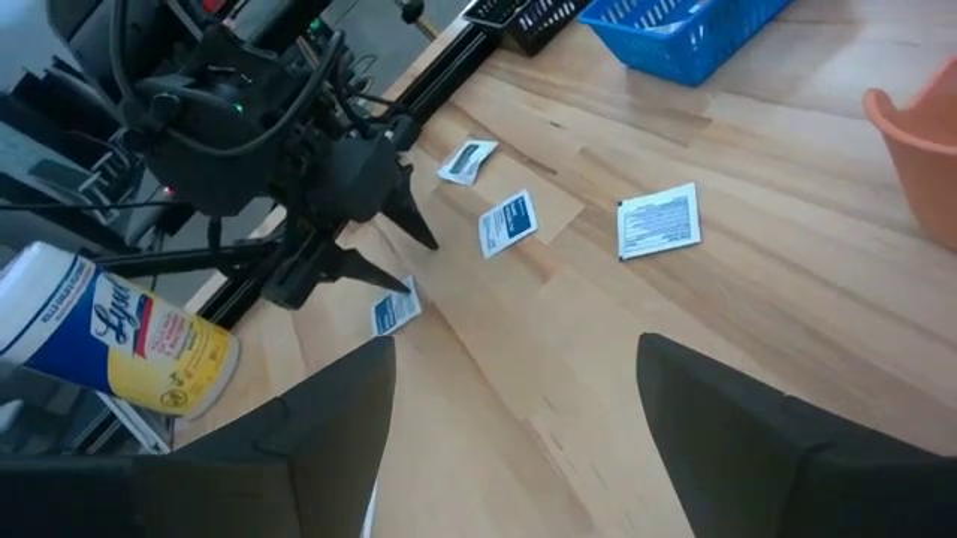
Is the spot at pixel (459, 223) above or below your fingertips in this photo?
Above.
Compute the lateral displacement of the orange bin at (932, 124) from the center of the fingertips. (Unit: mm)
Right: 184 mm.
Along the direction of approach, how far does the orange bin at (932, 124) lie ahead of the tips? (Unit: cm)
11.8 cm.
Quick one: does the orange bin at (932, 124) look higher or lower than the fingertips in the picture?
Higher.
